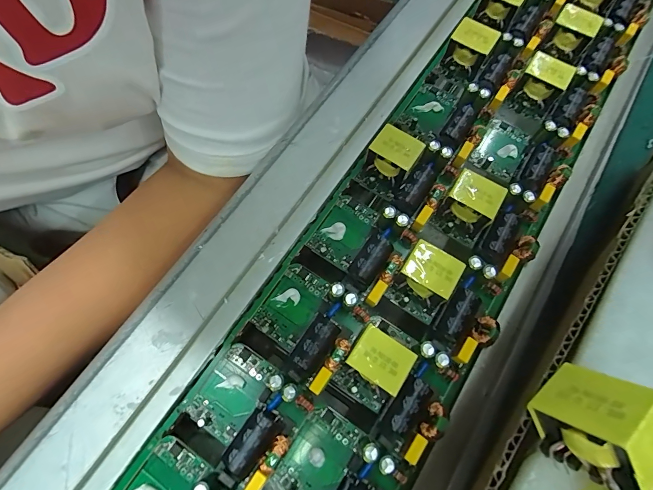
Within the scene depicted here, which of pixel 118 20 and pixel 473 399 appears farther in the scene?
pixel 473 399

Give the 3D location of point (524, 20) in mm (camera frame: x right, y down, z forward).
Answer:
(143, -163, 256)

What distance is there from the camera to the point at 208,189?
0.229 metres

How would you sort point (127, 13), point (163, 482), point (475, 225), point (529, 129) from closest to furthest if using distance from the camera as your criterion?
point (127, 13)
point (163, 482)
point (475, 225)
point (529, 129)

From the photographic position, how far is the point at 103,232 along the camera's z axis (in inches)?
8.42

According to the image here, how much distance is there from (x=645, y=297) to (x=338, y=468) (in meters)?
0.157

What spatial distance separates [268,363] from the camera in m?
0.192

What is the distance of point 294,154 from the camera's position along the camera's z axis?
22.5 cm

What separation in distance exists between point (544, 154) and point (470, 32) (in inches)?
3.96

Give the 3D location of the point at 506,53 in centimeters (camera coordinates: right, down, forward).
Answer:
(12.6, -13.4, 24.8)

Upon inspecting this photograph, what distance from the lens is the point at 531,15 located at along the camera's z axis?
257mm

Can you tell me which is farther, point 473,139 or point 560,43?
point 560,43

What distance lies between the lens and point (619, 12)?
0.856ft

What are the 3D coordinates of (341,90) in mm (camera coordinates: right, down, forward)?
(10, -105, 241)

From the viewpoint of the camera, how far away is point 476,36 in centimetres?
24.3

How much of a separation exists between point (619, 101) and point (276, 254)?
0.872 feet

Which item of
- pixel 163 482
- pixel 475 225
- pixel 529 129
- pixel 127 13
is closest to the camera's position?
pixel 127 13

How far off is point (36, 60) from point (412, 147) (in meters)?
0.187

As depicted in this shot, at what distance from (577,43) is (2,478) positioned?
1.384 feet

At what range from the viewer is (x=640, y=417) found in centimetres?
9.8

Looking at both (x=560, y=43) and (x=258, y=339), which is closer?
(x=258, y=339)

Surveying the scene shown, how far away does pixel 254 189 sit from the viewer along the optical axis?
0.215 meters

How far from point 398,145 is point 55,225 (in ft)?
0.996
